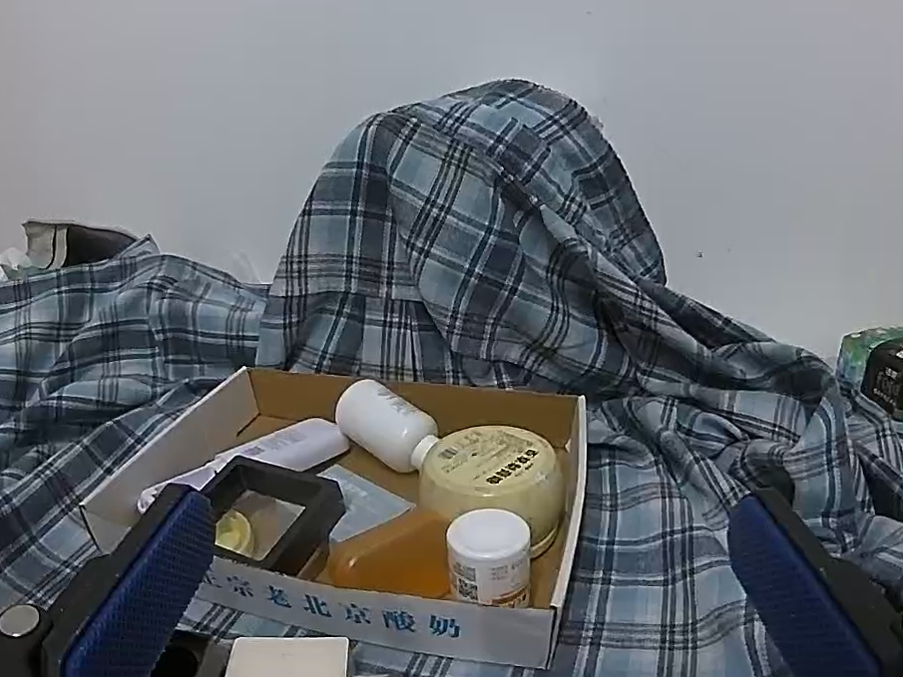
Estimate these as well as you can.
Should the operator aim the camera further right or left to frame the plaid cloth at <670, 447> in the middle? -> right
For the longest reach from an image edge to the plaid cloth at <670, 447>, should the arm enter from the right or left edge? -> left
